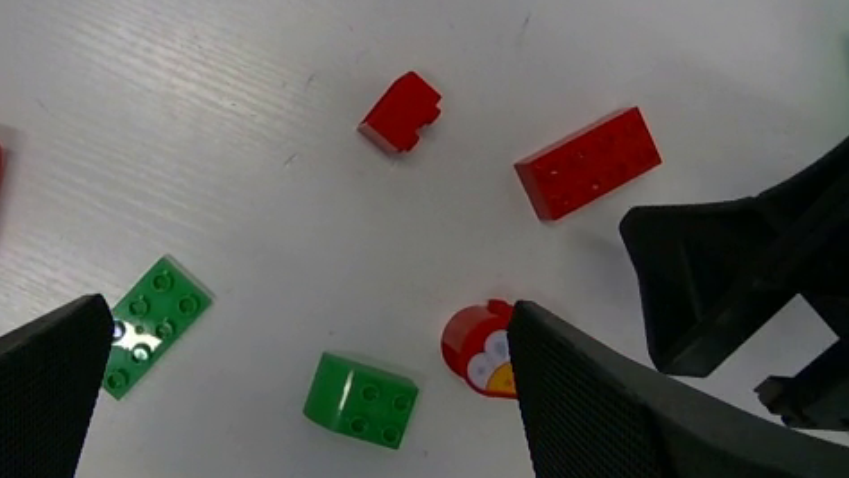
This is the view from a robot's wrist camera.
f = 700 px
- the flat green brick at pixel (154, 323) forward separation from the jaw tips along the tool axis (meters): 0.093
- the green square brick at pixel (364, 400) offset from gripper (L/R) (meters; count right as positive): 0.019
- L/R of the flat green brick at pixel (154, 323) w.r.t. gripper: left
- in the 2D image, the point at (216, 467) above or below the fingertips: below
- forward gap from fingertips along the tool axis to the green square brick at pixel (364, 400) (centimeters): 6.5
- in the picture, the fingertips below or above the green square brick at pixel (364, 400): above
